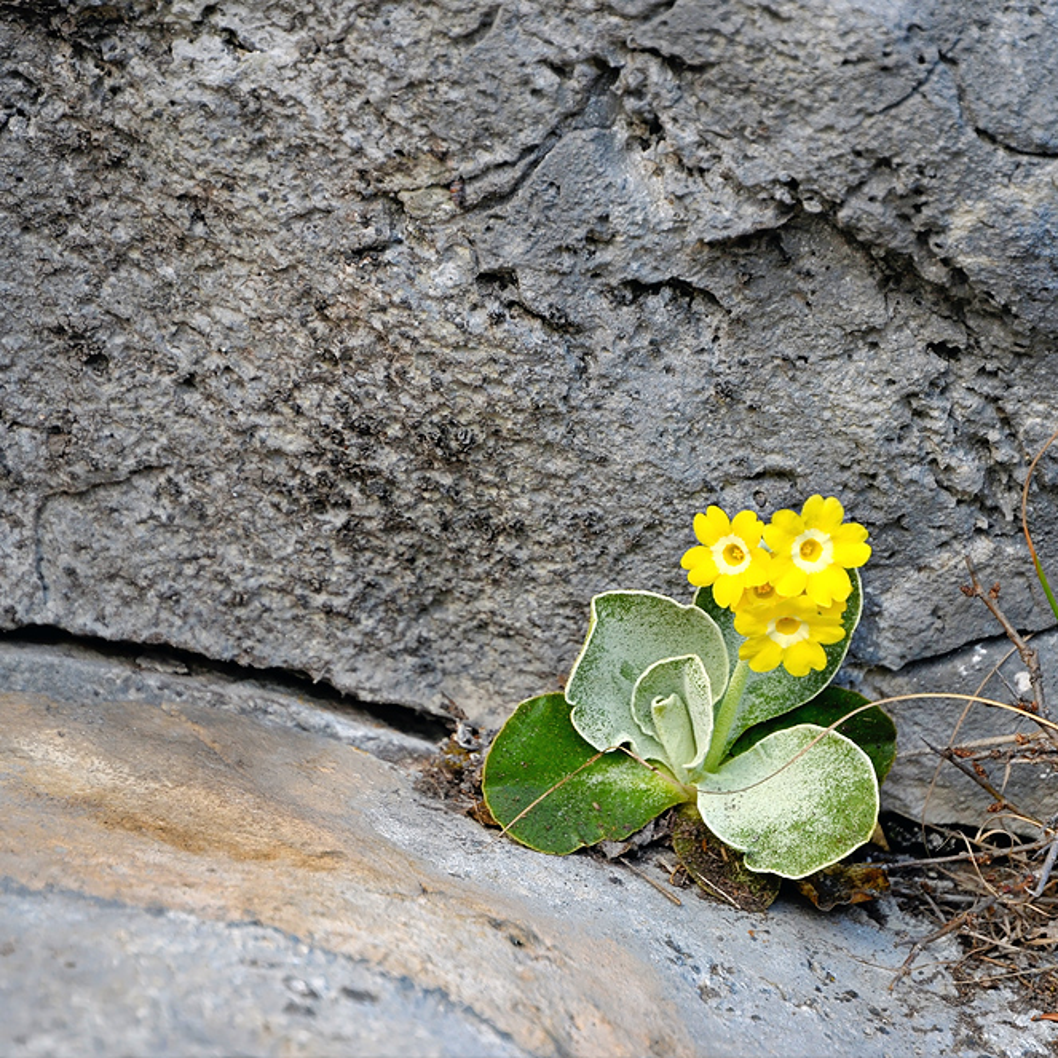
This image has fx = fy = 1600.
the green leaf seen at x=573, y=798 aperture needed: 30 millimeters
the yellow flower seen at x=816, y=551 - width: 20 millimeters
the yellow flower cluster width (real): 33 millimeters
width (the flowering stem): 4 millimeters
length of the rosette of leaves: 78 millimeters
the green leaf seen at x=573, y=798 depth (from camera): 317 millimeters
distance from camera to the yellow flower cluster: 296 millimeters
